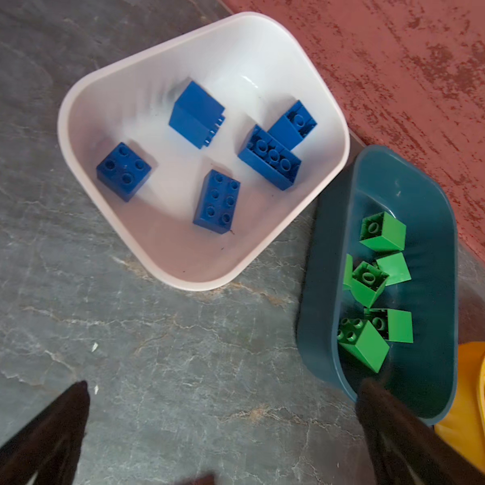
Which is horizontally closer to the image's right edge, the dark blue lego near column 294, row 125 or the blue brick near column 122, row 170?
the dark blue lego
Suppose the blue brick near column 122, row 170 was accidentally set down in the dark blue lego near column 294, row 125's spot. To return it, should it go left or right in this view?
left
